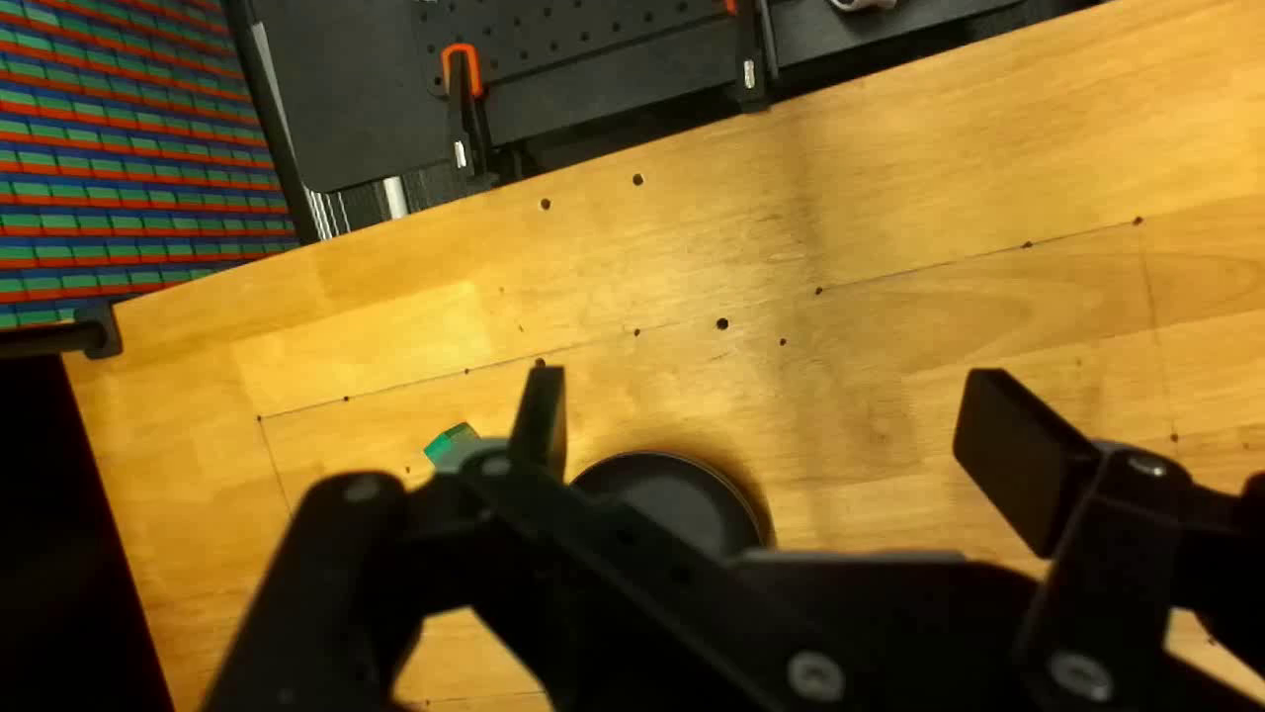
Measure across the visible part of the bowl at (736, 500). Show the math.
True size ≈ 14.3 cm
Edge pixels: (606, 458), (765, 536)
Size in pixels = sqrt((765 - 606)^2 + (536 - 458)^2) = 177 px
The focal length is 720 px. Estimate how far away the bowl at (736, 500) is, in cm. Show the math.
Distance from the camera = focal length * true size / size in pixels = 720 * 14.3 / 177 = 58.2 cm
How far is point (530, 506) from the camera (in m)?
0.103
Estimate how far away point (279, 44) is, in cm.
67.7
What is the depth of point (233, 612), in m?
0.748
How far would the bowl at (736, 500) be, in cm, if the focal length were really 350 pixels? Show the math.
Distance from the camera = focal length * true size / size in pixels = 350 * 14.3 / 177 = 28.3 cm
